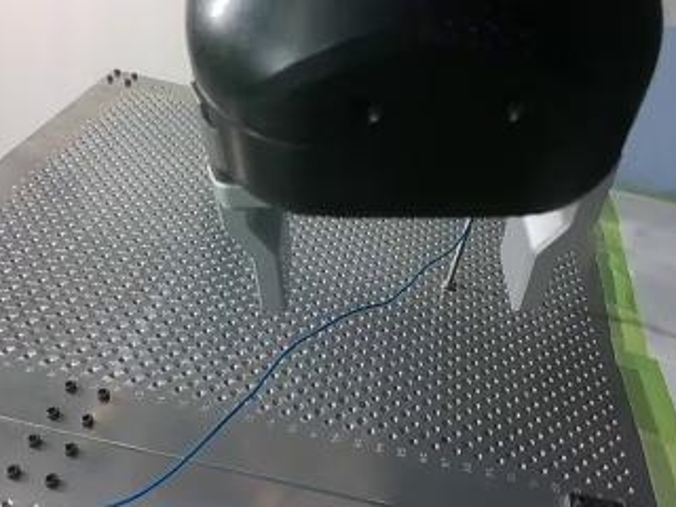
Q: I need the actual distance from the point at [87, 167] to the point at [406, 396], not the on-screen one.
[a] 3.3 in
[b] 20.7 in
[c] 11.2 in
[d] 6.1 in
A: b
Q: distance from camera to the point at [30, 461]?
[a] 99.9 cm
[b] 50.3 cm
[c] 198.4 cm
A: b
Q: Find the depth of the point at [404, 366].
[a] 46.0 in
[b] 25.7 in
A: b
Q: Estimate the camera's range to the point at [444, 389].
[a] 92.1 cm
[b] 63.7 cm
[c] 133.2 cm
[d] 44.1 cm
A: b
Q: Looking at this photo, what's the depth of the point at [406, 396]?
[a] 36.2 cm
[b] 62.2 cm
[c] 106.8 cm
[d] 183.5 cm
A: b
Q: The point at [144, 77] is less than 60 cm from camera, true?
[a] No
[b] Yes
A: a
